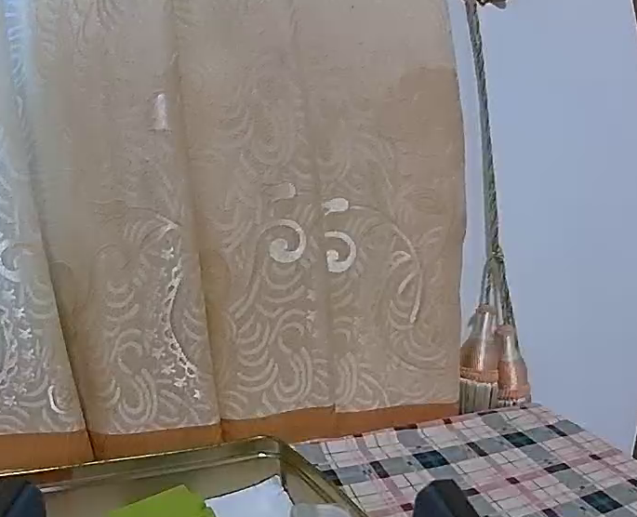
Query: i need the depth for pixel (338, 143)
Result: approximately 39.1 centimeters
Query: Depth difference? pixel (403, 348) vs. pixel (170, 300).
Result: approximately 6.3 centimeters
Query: What is the distance between the camera and pixel (179, 126)?
Result: approximately 36.0 centimeters
